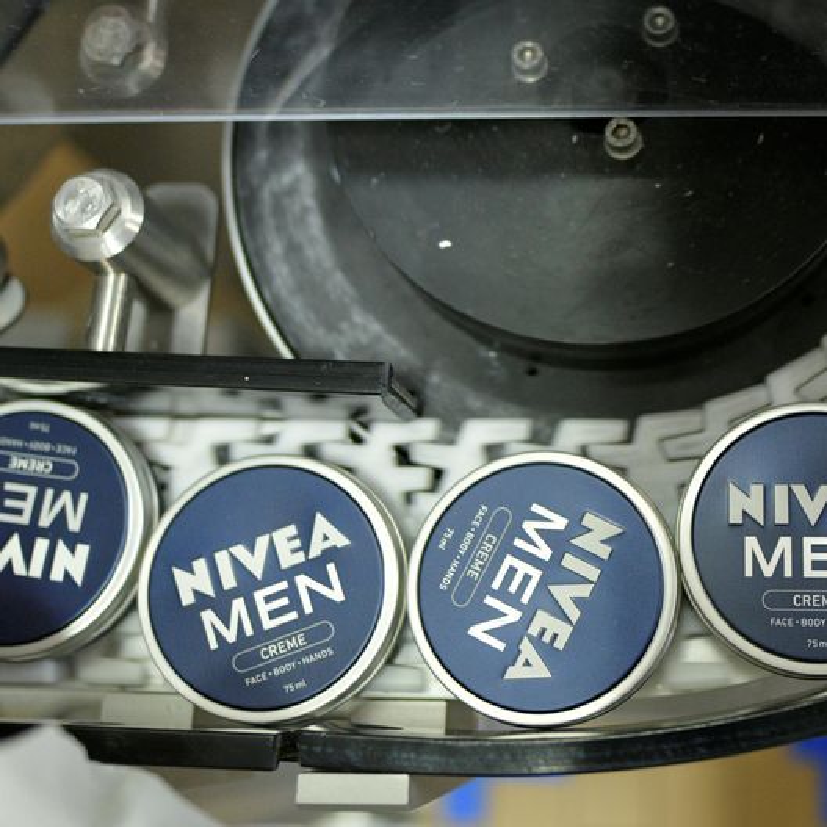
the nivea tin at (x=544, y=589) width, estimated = 7.5 cm
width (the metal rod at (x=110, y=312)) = 1.1 cm
